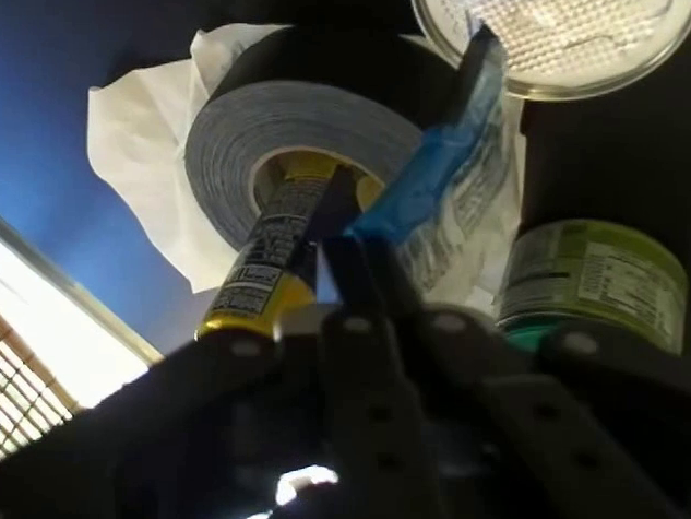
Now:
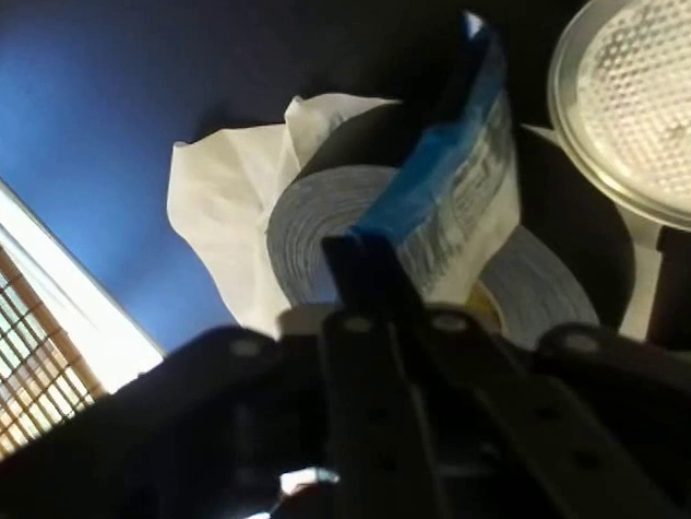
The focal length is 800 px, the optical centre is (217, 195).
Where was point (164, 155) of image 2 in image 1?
[79, 101]
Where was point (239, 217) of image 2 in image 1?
[157, 155]
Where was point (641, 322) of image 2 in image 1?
[514, 202]
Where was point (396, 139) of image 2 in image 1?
[291, 57]
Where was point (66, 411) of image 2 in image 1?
[3, 384]
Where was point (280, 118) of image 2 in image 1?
[186, 53]
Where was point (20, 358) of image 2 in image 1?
out of view
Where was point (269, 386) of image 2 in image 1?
on the gripper
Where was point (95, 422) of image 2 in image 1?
on the gripper
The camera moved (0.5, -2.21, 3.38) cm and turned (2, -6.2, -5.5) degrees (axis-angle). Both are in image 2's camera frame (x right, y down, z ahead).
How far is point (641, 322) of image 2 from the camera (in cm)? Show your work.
Same point in image 1: (514, 202)
Lens distortion: small
With the camera's turn undone = (514, 202) rotated by (-2, 6.2, 5.5) degrees = (614, 265)
Disparity in y = 265 - 322 = -57 px
Pixels from centre = 265 - 195 = 70 px
Depth = (focal length · move down - pixels from centre · move ahead) / disparity = (800 · (-2.21) - 70 · 3.38) / (-57) = (-1768 - 236.6) / (-57) = -2004.6 / (-57) = 35.2 cm
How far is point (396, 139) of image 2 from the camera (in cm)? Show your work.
Same point in image 1: (291, 57)
Lens distortion: small
With the camera's turn undone = (291, 57) rotated by (-2, 6.2, 5.5) degrees = (391, 95)
Disparity in y = 95 - 139 = -44 px
Pixels from centre = 95 - 195 = -100 px
Depth = (focal length · move down - pixels from centre · move ahead) / disparity = (800 · (-2.21) - (-100) · 3.38) / (-44) = (-1768 - (-338)) / (-44) = -1430 / (-44) = 32.5 cm
